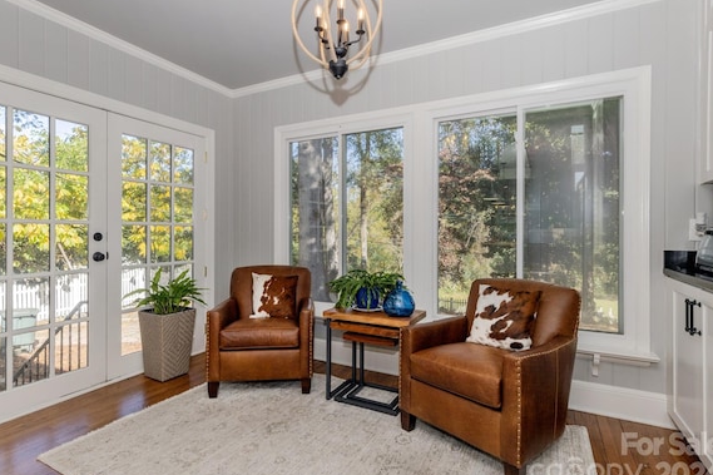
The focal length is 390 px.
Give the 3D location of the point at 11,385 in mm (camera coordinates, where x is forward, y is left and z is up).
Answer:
(2349, 2121, -910)

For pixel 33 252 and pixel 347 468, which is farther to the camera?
pixel 33 252

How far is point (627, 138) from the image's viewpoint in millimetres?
2441

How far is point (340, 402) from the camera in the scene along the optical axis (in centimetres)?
257

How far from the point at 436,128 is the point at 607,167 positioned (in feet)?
3.85

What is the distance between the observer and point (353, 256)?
11.2ft

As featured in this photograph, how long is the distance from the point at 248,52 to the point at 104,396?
9.05ft

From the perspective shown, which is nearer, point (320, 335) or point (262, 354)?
point (262, 354)

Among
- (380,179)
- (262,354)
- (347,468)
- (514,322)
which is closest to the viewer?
(347,468)

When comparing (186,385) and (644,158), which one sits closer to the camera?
(644,158)

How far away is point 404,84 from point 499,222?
133cm

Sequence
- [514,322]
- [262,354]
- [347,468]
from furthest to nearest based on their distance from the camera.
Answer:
[262,354]
[514,322]
[347,468]

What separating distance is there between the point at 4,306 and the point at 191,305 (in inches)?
53.8

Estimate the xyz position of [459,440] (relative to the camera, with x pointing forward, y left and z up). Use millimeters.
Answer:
(2120, -558, -1104)

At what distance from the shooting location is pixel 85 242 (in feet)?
9.08

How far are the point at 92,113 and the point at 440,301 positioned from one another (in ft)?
9.62

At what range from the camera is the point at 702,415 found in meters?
1.79

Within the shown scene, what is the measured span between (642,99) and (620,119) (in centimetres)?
15

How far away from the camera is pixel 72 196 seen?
2684 millimetres

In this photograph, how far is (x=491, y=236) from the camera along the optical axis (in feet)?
9.36

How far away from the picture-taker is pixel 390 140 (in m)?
3.23

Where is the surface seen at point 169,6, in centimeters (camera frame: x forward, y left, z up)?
(248, 120, 148)

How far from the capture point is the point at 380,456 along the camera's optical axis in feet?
6.42
